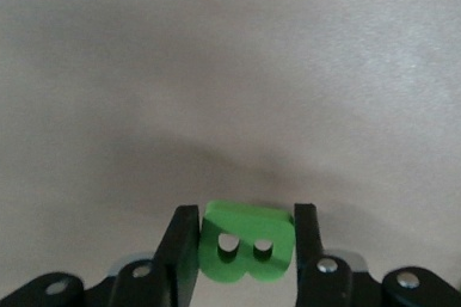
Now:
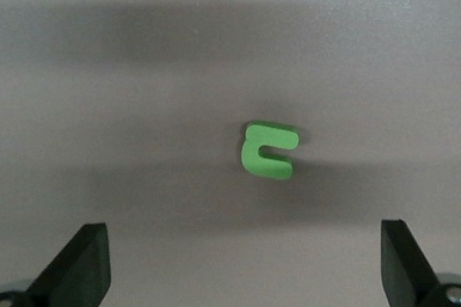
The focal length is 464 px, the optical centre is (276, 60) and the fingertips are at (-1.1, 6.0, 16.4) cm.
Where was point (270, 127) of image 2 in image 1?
out of view
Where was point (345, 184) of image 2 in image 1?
out of view
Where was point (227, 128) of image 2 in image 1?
[458, 258]
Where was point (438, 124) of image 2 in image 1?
out of view
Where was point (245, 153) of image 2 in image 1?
out of view
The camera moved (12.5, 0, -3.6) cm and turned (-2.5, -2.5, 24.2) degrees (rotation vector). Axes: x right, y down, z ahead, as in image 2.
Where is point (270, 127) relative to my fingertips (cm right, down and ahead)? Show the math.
Match in image 1: out of view, so can't triangulate
Depth by eye ~ 20.7 cm
Right of the camera = (x - centre x) * depth / focal length = (270 - 276) * 20.7 / 464 = -0.3 cm
Down from the camera = (y - centre y) * depth / focal length = (127 - 60) * 20.7 / 464 = 3.0 cm
From the fingertips = (right, down, depth) - fingertips = (-0.3, 3.0, 20.7) - (-1.1, 6.0, 16.4) = (0.8, -3.0, 4.3) cm
Between the fingers? no
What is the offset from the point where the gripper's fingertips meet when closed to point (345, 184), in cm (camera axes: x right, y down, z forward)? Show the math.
Match in image 1: out of view, so can't triangulate
Depth by eye ~ 21.7 cm
Right of the camera = (x - centre x) * depth / focal length = (345 - 276) * 21.7 / 464 = 3.2 cm
Down from the camera = (y - centre y) * depth / focal length = (184 - 60) * 21.7 / 464 = 5.8 cm
From the fingertips = (right, down, depth) - fingertips = (3.2, 5.8, 21.7) - (-1.1, 6.0, 16.4) = (4.3, -0.2, 5.3) cm
Between the fingers? no
